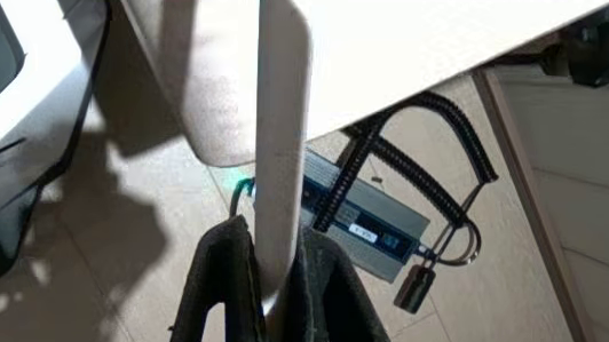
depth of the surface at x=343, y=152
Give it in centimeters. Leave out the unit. 98.5
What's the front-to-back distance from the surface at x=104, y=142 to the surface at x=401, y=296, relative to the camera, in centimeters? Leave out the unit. 16.0
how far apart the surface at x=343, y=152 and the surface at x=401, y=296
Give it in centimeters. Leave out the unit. 21.8
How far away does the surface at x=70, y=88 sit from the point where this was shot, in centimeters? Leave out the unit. 65.3
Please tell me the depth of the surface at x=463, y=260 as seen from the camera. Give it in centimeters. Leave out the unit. 105.5
